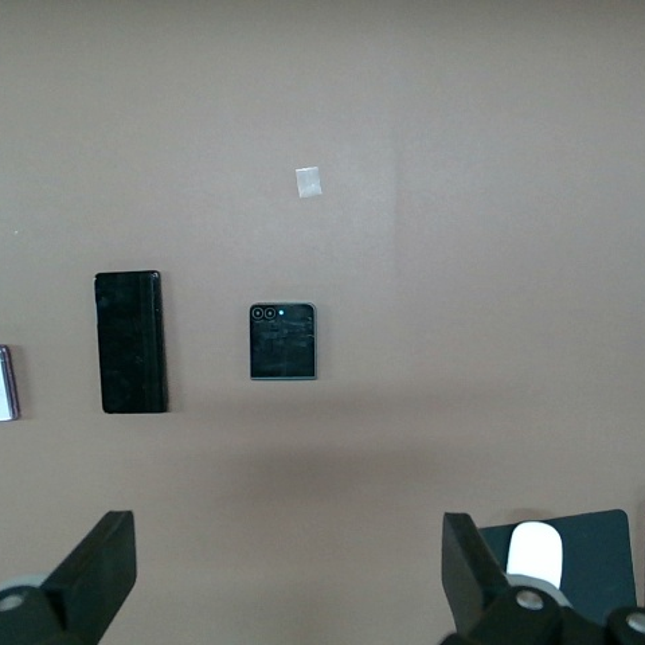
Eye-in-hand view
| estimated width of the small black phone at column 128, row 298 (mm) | 74 |
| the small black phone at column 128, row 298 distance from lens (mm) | 572 |
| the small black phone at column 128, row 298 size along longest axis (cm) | 15.7 |
